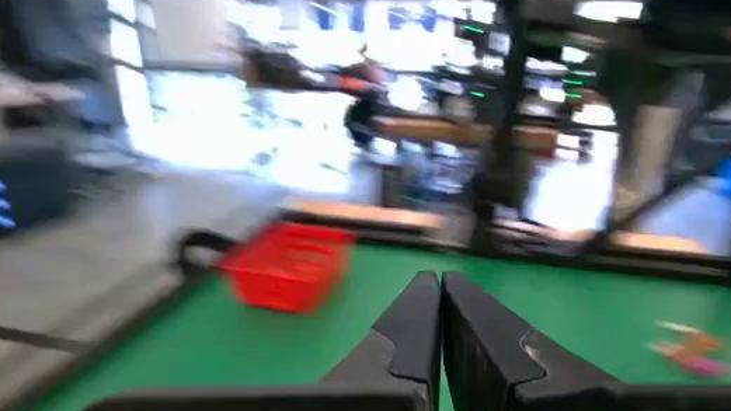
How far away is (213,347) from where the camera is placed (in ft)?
1.631

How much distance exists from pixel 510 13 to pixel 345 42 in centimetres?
321.4

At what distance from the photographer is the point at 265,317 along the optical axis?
550 mm

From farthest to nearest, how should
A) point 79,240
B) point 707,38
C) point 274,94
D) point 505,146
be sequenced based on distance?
point 274,94, point 79,240, point 505,146, point 707,38

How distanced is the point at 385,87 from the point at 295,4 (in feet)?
3.283

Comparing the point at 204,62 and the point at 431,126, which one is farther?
the point at 204,62

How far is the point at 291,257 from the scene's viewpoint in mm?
683

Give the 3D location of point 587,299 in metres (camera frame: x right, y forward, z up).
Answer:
(0.288, 0.568, -0.122)

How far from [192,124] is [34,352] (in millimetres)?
2657

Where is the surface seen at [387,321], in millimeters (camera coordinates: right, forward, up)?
(4, 78, -20)

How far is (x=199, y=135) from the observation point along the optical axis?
4122 mm

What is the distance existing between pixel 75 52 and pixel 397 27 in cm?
239.3

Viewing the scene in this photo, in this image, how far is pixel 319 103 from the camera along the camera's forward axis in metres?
3.728

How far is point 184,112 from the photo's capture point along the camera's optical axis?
4096 millimetres

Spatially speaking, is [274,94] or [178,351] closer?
[178,351]

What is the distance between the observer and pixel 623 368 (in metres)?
0.437

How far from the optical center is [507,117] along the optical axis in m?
0.603

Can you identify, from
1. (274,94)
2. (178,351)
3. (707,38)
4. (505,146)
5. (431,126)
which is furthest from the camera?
(274,94)

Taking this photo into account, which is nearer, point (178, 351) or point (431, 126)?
point (178, 351)

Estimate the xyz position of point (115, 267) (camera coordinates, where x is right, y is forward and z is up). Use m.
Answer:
(-1.309, 2.465, -0.325)

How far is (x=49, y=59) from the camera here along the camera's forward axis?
3.345m

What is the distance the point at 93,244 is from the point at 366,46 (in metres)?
2.299

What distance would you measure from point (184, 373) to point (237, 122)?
3.753m
